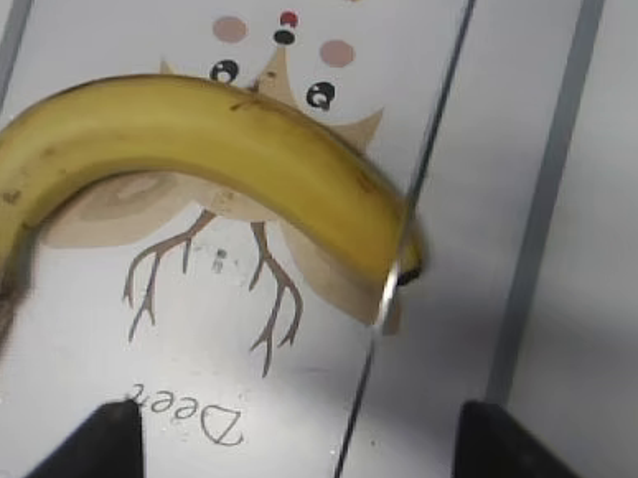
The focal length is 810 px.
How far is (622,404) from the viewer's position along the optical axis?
0.30 metres

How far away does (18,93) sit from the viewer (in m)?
0.32

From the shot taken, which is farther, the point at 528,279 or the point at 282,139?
the point at 528,279

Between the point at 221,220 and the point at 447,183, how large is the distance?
0.09 m

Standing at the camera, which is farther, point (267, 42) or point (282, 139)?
point (267, 42)

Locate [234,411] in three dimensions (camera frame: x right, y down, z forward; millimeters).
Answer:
(-32, 65, 303)

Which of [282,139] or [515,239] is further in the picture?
[515,239]

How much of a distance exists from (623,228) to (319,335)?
0.393 feet

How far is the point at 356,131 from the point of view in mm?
309

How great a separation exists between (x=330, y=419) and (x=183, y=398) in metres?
0.06

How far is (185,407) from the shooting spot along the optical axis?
0.30 meters

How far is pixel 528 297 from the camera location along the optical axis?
305 millimetres

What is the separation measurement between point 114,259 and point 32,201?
0.04 metres

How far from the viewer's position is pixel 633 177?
0.31 metres

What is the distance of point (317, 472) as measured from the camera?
11.83 inches

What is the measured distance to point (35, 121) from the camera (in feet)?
0.93

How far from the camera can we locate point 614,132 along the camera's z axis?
1.016 feet

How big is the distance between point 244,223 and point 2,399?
4.55 inches

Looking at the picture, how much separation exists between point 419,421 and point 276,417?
0.05 metres

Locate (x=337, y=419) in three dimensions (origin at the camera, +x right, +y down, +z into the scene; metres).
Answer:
(0.007, 0.067, 0.302)

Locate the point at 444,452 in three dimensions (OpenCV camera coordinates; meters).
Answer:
(0.046, 0.079, 0.300)
